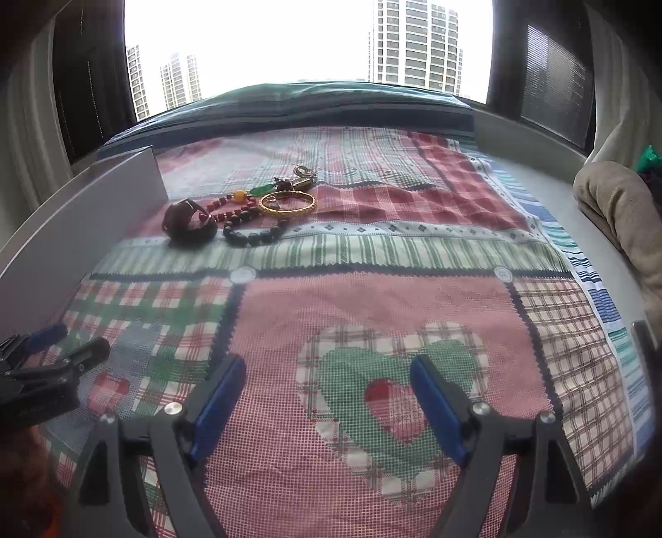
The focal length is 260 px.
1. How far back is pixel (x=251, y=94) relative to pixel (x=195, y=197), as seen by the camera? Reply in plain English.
Depth difference is 160 millimeters.
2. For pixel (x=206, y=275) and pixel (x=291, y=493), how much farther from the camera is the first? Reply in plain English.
Around 113 millimeters, I think.
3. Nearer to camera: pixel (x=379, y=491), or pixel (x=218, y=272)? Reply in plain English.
Pixel (x=379, y=491), it seems.
